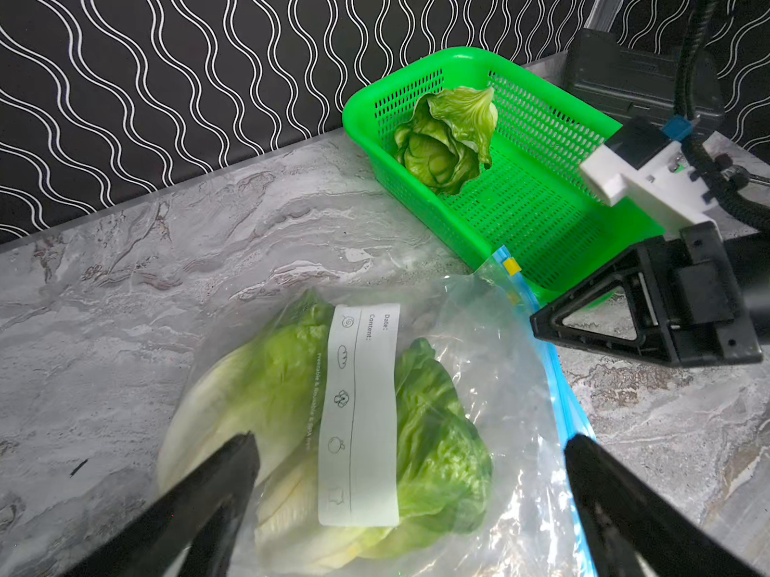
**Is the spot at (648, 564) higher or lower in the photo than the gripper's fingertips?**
In the photo, the spot at (648, 564) appears lower than the gripper's fingertips.

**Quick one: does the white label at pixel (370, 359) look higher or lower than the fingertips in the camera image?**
The white label at pixel (370, 359) is higher in the camera image.

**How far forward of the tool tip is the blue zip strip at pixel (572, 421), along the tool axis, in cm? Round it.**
Roughly 11 cm ahead of the tips.

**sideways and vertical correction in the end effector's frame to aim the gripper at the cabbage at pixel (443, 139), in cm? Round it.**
Aligning the claw with the cabbage at pixel (443, 139) in the gripper frame takes 4 cm to the right and 5 cm up.

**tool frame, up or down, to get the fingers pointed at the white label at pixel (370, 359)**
In the gripper frame, the vertical direction toward the white label at pixel (370, 359) is down.

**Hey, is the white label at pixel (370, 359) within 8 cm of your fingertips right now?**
no

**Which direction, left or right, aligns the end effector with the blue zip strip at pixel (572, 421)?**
Going by the photo, right.

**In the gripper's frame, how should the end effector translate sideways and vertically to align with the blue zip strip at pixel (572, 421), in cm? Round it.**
Go 12 cm to the right and 12 cm down.

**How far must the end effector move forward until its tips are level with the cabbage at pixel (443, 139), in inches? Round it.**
It's 14 in.

